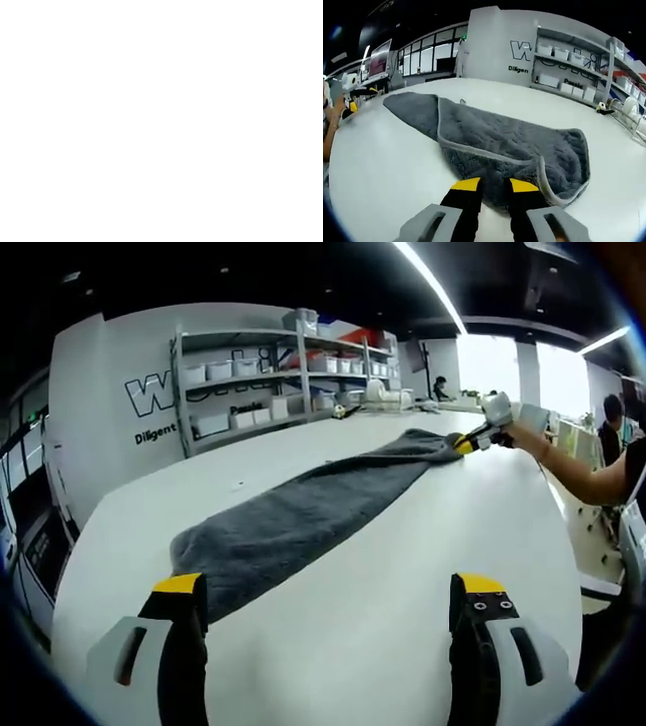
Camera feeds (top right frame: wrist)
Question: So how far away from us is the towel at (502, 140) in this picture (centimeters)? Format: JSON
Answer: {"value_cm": 17.3}

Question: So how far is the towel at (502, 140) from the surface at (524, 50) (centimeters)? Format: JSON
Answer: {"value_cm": 265.8}

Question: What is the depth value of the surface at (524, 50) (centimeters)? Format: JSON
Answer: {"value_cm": 212.9}

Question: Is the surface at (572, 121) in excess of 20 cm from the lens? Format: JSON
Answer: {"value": true}

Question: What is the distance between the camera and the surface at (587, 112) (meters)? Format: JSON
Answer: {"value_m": 0.519}

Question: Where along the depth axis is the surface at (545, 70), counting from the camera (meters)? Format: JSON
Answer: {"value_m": 2.082}

